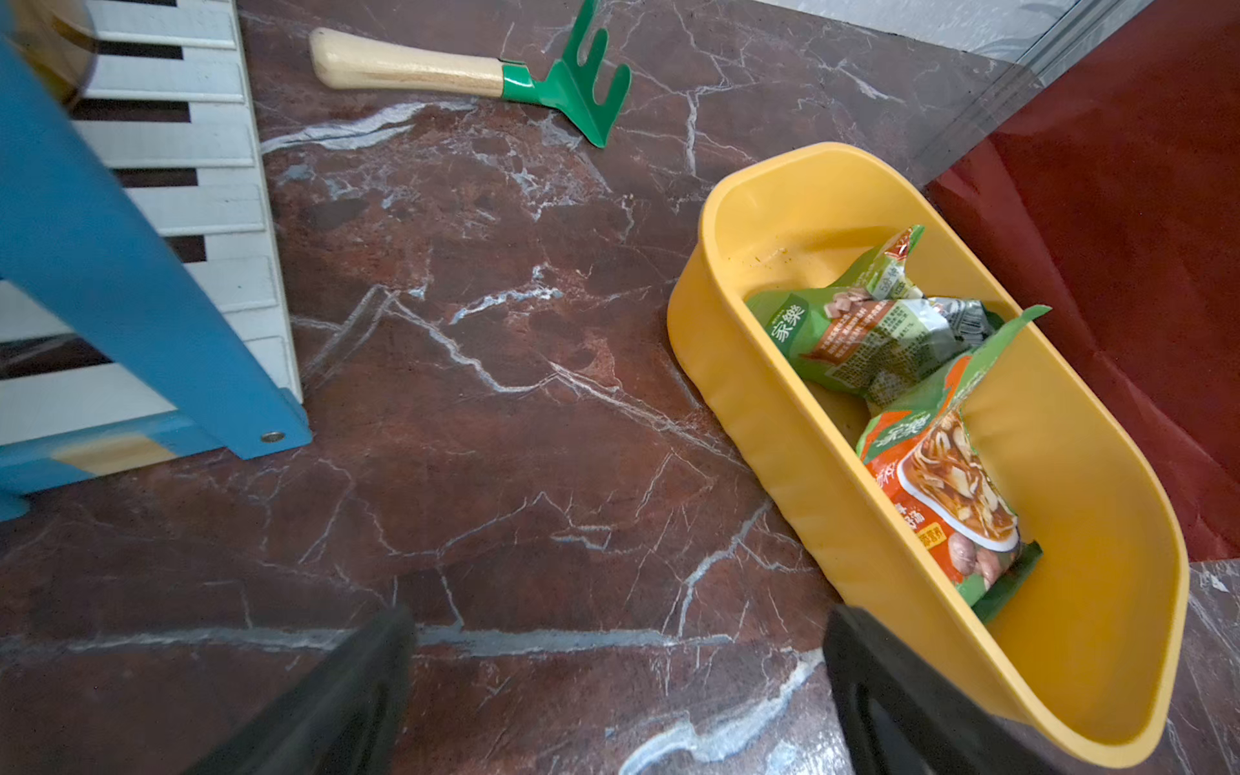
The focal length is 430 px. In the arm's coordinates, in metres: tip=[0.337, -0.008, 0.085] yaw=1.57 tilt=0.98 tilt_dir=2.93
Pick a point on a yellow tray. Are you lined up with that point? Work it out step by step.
Yellow tray: at (737, 376)
Spot straight below the gripper: (555, 628)
Offset right in the image ≈ 0.062 m
Offset up in the image ≈ 0.086 m
Image right, in the arm's axes = (cos(yaw), sin(yaw)) = (cos(1.57), sin(1.57)) = (0.001, 1.000)
Image up, in the arm's axes = (-sin(yaw), cos(yaw)) = (-1.000, 0.001)
Move = offset right × image right + offset up × image up = 0.062 × (0.001, 1.000) + 0.086 × (-1.000, 0.001) = (-0.086, 0.062) m
Goal = tip + move = (0.337, -0.008) + (-0.086, 0.062) = (0.251, 0.054) m
Distance to move = √((-0.086)² + 0.062²) = 0.106 m
Lined up (within 0.02 m)? 0.106 ≥ 0.02, so no
